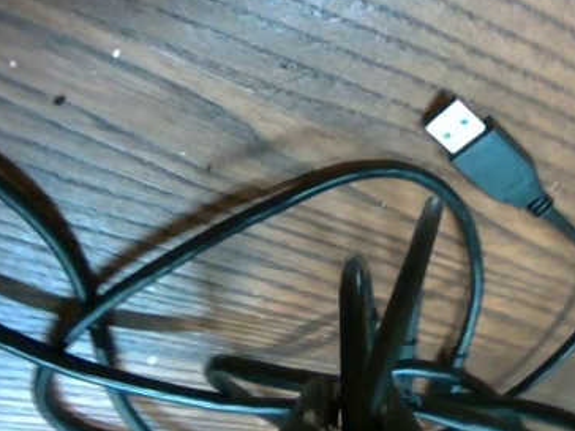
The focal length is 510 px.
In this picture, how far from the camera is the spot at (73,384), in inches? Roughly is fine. About 6 in.
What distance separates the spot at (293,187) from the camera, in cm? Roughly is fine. About 14 cm.
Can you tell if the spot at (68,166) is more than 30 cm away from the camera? No.
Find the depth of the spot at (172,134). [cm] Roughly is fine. About 13 cm.
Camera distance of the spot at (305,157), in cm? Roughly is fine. About 14 cm.
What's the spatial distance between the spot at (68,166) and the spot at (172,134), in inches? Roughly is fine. About 1 in.
